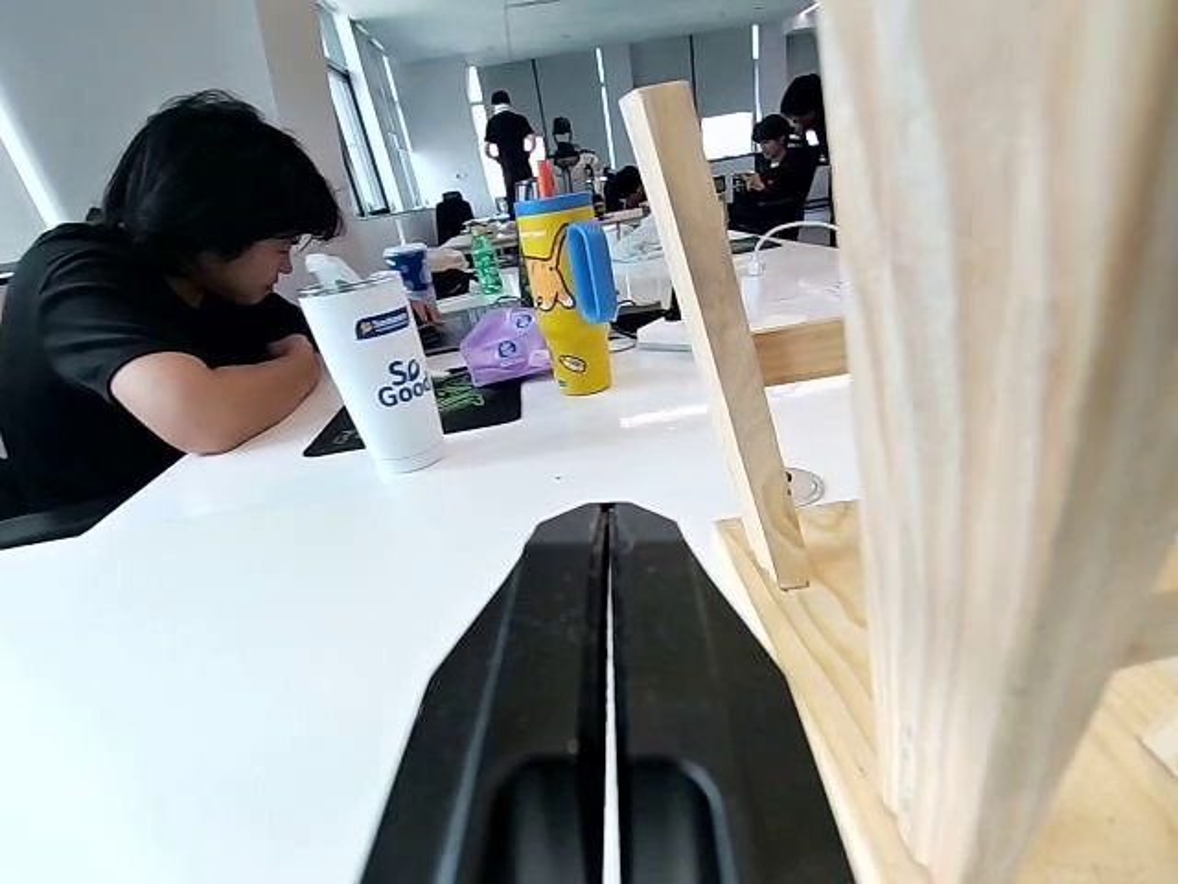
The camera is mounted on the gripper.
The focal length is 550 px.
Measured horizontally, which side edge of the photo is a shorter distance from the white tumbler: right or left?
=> left
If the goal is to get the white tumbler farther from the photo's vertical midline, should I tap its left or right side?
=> right
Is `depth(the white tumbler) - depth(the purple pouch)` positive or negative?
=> negative
